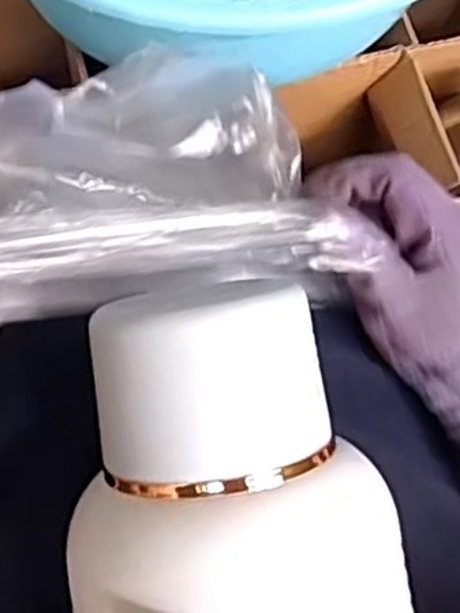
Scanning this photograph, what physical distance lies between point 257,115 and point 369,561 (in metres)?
0.18

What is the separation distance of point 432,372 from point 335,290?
0.06 m

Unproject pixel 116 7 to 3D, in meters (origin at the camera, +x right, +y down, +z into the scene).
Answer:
(-0.057, -0.151, 0.399)

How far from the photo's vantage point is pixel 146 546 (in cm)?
28.8

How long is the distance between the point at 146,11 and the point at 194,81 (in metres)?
0.07

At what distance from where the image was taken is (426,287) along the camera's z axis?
14.41 inches

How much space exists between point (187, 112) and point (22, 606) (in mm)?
222

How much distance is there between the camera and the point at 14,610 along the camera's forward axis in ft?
1.20

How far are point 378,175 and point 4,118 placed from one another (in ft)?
0.54

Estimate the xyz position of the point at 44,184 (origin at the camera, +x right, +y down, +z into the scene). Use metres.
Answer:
(-0.078, -0.051, 0.338)

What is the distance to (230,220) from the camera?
34.3 centimetres

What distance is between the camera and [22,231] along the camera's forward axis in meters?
0.32

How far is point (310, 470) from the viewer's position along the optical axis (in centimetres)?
31.9

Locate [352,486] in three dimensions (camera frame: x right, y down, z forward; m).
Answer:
(0.046, 0.066, 0.328)

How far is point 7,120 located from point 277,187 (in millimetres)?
125

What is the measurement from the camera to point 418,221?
36.5 centimetres

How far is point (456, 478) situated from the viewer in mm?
400

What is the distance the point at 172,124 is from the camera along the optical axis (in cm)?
33.9
